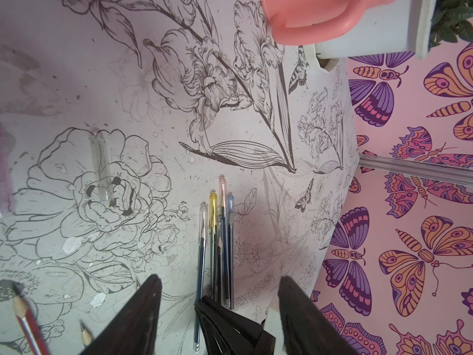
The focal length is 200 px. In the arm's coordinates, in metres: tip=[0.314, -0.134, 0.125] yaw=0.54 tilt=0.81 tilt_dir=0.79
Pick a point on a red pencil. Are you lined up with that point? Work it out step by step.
Red pencil: pixel (23, 312)
Spot straight below the gripper: (127, 207)
Gap right in the image ≈ -0.076 m
Gap up in the image ≈ -0.047 m
Image right, in the arm's axes = (cos(yaw), sin(yaw)) = (cos(0.54), sin(0.54)) = (0.858, 0.514)
Image up, in the arm's axes = (-sin(yaw), cos(yaw)) = (-0.514, 0.858)
Move = gap right · image right + gap up · image up = -0.076 · (0.858, 0.514) + (-0.047) · (-0.514, 0.858) = (-0.041, -0.079) m
Goal = tip + move = (0.314, -0.134) + (-0.041, -0.079) = (0.273, -0.213) m
Distance to move = √((-0.041)² + (-0.079)²) = 0.089 m
Lined up (within 0.02 m)? 0.089 ≥ 0.02, so no
